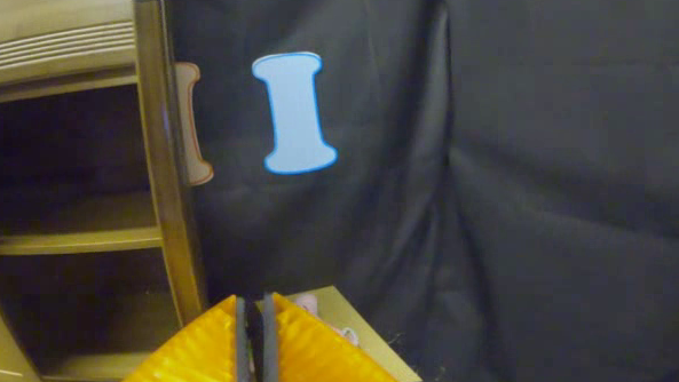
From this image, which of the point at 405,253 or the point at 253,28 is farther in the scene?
the point at 405,253

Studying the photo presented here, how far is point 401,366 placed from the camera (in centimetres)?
57.6

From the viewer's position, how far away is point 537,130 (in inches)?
27.96

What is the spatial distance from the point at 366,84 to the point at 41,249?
0.740 meters

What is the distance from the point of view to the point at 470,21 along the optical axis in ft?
2.538

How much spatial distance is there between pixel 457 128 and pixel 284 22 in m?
0.516

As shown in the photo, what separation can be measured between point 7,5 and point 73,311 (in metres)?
0.660

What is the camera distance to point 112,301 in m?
0.637

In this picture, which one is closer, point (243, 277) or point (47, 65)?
point (47, 65)

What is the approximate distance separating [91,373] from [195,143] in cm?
55.1

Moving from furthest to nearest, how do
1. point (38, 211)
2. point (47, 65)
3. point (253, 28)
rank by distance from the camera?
point (253, 28) > point (38, 211) > point (47, 65)

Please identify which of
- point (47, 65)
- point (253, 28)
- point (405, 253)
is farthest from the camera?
point (405, 253)

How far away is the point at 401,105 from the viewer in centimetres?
85.7

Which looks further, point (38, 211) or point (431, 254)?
point (431, 254)

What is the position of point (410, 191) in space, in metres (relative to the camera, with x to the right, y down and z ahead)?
(0.186, 0.005, 0.942)

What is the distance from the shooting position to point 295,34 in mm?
735

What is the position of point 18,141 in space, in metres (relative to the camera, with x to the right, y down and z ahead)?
(-0.589, -0.090, 0.481)

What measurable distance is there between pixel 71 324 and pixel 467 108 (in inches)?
40.66

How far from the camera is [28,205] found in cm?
44.9

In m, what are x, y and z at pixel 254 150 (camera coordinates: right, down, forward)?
(-0.181, -0.099, 0.763)

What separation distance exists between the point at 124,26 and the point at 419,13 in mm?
749

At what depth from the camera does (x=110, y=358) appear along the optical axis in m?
0.470

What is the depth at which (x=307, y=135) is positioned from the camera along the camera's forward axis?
0.792 meters
